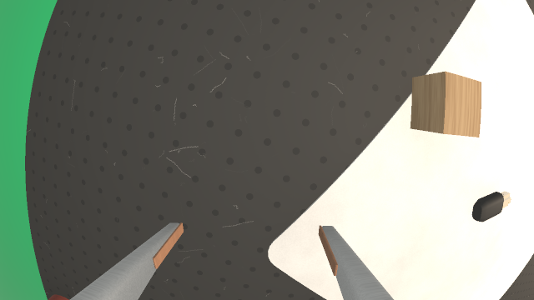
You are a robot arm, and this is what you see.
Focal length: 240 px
For a straight-on approach to the cube located at <446, 104>, shift the end effector 0.096 metres right and 0.066 metres up.
For a straight-on approach to the plug located at <490, 206>, shift the end effector 0.177 metres right and 0.001 metres down.
For a straight-on approach to the surface at <382, 106>, shift the end effector 0.074 metres right and 0.064 metres up.
For a straight-on approach to the surface at <293, 57>, shift the end effector 0.023 metres right and 0.089 metres up.
For a straight-on approach to the surface at <295, 269>, shift the end effector 0.027 metres right and 0.037 metres down.
